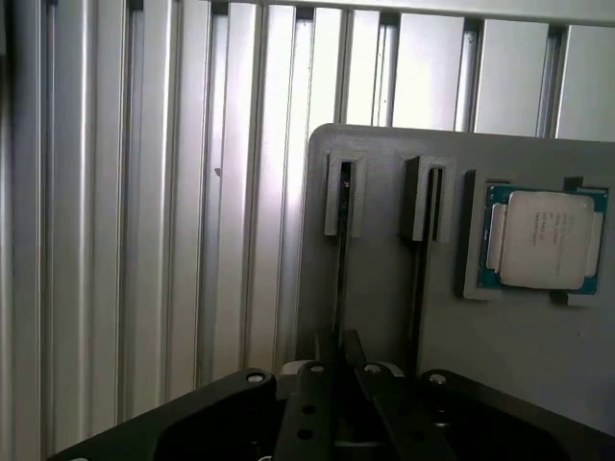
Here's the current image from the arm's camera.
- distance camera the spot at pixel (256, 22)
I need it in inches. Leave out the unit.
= 7.0
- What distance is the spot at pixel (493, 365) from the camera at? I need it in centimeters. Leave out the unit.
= 18.1
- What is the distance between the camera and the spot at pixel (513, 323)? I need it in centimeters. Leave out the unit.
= 18.0
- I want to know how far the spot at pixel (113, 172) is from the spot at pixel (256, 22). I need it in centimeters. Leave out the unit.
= 10.0
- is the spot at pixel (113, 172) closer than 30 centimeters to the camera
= yes
